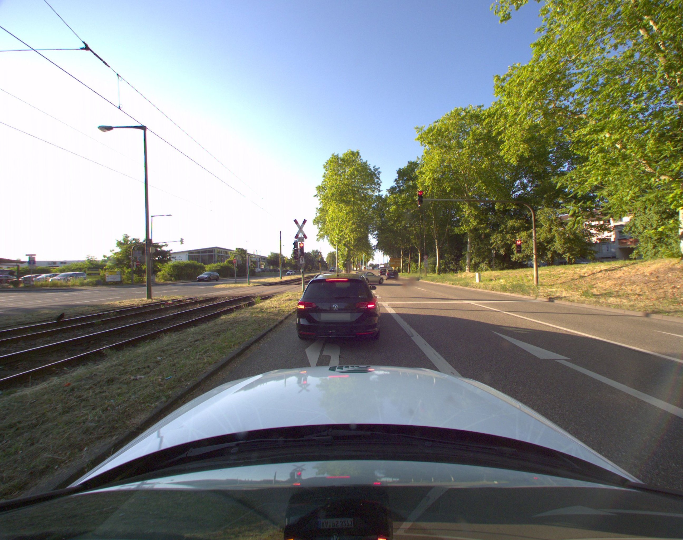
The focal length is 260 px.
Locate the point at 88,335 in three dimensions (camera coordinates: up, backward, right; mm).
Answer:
(-1624, -6260, -6307)

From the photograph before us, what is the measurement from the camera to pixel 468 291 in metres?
16.9

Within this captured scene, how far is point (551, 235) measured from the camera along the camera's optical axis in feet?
79.1

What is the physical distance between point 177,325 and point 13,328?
5539 mm

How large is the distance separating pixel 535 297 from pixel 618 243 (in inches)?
1751

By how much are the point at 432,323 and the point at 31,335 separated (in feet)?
34.6

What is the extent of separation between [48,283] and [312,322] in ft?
139

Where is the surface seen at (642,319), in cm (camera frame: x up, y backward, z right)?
(-143, -733, 848)

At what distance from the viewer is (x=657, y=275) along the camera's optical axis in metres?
11.1

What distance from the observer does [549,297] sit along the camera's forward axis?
12.0 metres

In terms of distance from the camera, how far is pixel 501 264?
34.8 meters

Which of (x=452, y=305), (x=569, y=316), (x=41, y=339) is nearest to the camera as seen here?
(x=41, y=339)

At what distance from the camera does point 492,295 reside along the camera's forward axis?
47.0ft

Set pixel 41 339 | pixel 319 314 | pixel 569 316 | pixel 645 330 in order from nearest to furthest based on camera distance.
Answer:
pixel 319 314
pixel 645 330
pixel 41 339
pixel 569 316

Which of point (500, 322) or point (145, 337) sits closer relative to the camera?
point (145, 337)

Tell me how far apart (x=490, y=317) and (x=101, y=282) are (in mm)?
43759

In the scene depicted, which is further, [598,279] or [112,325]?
[598,279]

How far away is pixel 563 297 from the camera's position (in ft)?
37.5

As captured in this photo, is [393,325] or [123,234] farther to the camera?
[123,234]

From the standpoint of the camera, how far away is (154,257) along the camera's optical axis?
40.6 meters

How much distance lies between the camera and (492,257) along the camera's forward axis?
3475cm

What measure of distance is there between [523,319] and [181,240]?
38.6 metres

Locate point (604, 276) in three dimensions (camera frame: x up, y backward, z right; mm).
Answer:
(-441, -13354, 13492)
